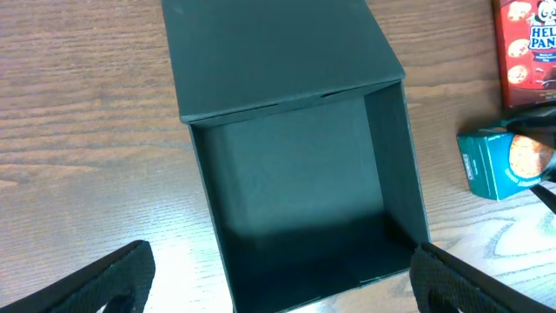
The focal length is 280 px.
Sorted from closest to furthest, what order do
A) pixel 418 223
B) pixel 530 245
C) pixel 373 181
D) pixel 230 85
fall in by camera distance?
pixel 230 85, pixel 418 223, pixel 373 181, pixel 530 245

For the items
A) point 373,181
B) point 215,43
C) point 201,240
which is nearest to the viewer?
point 215,43

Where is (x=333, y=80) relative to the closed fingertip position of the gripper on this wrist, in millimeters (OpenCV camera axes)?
(46, -100, 148)

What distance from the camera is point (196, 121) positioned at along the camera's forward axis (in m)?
0.23

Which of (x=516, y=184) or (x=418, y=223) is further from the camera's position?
(x=516, y=184)

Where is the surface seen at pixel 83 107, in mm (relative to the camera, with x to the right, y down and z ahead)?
(-199, -50, 282)

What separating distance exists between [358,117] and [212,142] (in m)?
0.17

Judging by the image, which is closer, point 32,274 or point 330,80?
point 330,80

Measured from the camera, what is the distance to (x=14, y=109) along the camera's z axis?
0.891 feet

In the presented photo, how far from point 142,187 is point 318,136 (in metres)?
0.20

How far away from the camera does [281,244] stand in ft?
1.06

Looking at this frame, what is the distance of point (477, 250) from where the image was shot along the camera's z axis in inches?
14.66

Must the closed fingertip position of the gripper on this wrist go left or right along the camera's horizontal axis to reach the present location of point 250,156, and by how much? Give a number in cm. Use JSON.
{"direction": "left", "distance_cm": 3.2}

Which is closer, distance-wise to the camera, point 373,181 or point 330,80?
point 330,80

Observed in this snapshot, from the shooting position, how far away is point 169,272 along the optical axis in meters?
0.30

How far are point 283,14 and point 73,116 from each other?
235 mm

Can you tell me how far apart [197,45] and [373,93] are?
0.612 ft

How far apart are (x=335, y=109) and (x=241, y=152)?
0.12 metres

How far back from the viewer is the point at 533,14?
0.32 meters

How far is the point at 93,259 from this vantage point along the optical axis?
29.1 cm

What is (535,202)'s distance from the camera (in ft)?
1.26

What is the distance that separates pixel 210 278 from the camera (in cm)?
31.3

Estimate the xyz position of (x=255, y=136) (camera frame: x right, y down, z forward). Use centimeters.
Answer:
(-2.7, -2.2, 31.2)

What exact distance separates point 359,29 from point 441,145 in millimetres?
187

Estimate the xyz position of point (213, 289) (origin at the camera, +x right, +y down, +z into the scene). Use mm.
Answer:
(-75, 148, 314)

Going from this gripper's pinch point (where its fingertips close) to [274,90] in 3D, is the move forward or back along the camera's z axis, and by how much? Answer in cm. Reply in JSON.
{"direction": "forward", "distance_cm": 14.0}

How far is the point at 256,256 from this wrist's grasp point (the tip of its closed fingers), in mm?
237
